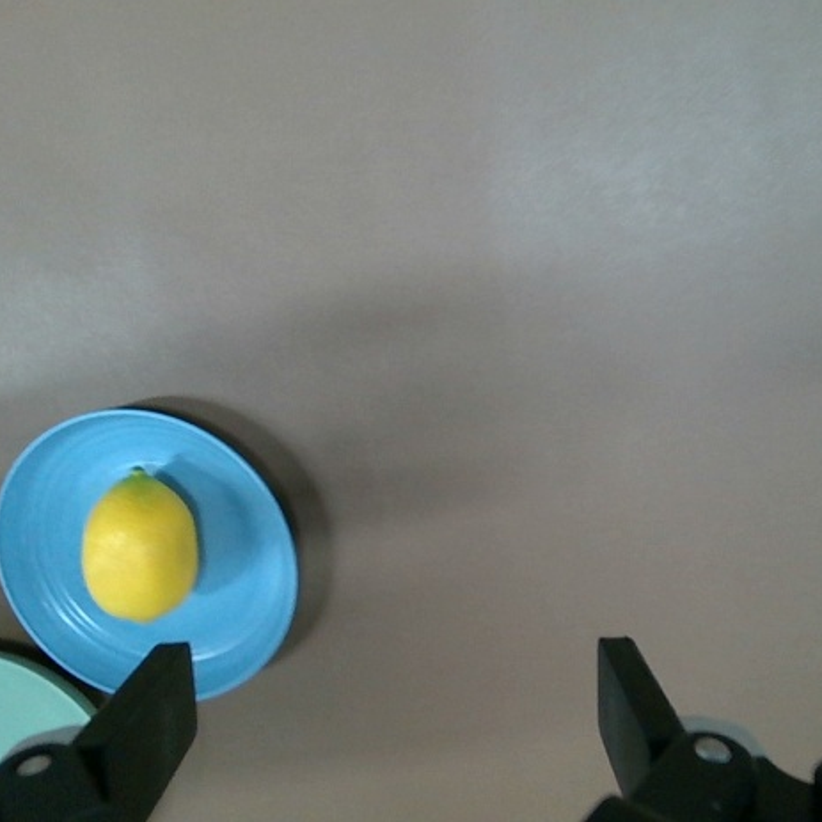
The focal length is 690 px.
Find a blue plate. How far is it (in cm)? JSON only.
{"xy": [235, 618], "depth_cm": 44.5}
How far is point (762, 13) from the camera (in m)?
0.347
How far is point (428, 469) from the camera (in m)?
0.420
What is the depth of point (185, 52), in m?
0.382
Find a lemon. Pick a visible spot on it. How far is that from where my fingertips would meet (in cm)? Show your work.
Where the fingertips would meet: pixel (397, 648), depth ≈ 16.4 cm
Lemon: pixel (141, 537), depth ≈ 38.5 cm
Forward = object depth - fingertip depth = 38.5 - 16.4 = 22.1 cm
Right of the fingertips ≈ -15.9 cm
Down from the fingertips ≈ 1.8 cm
Distance = √(forward² + right² + down²) = √(22.1² + (-15.9)² + 1.8²) = 27.3 cm
